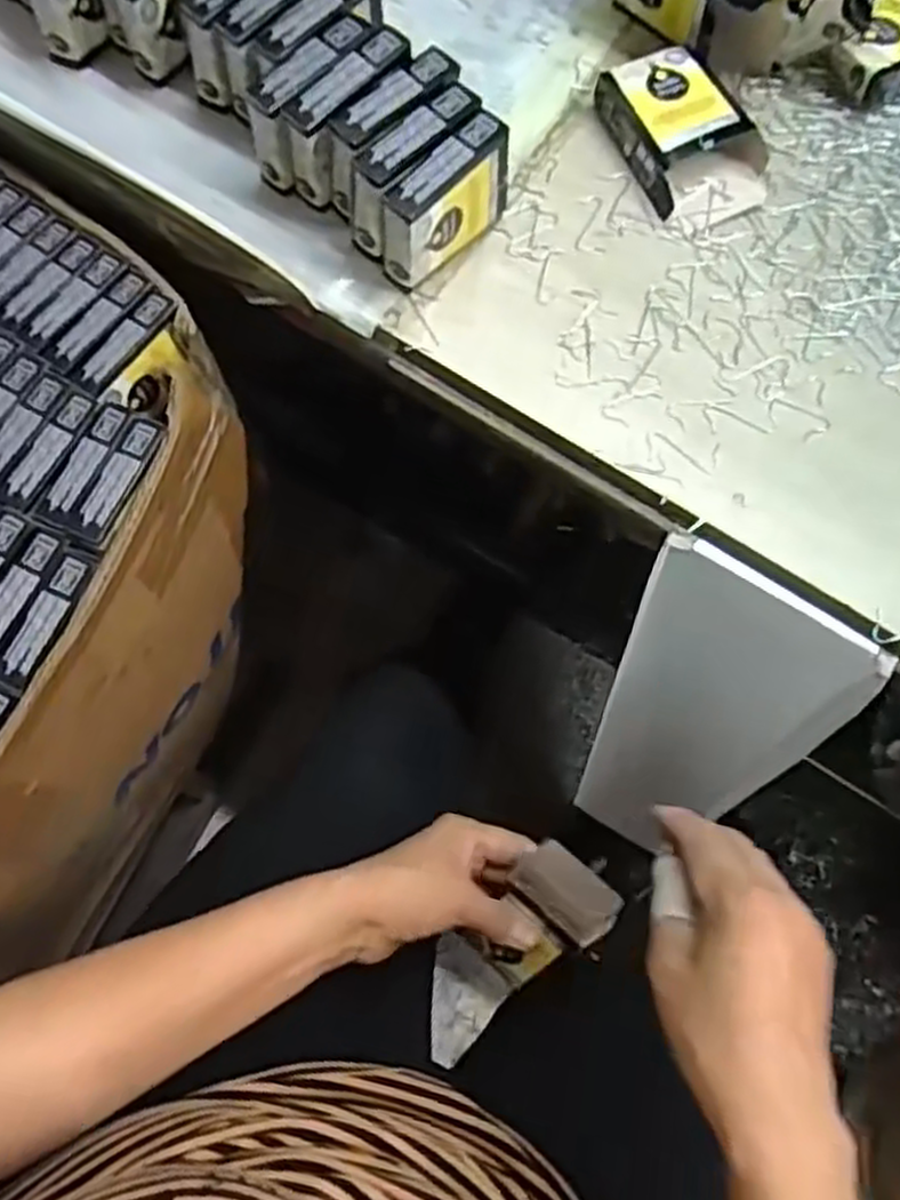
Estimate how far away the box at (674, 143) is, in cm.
46.3
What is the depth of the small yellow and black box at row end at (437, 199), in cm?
42.8
